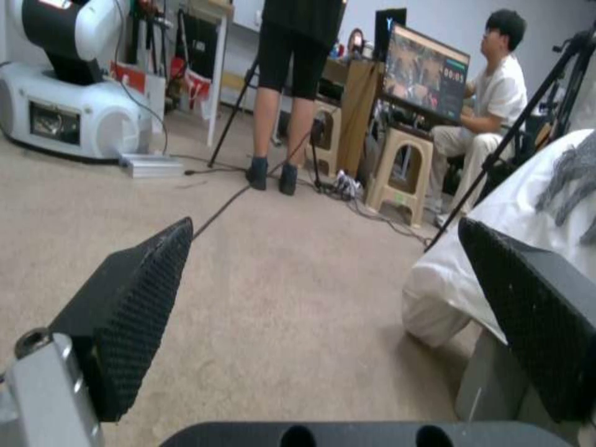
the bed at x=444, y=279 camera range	0.64 meters.
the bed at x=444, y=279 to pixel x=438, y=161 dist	2.38 meters.
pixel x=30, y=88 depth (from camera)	1.12 meters.
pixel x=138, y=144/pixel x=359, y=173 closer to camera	Pixel x=138, y=144.
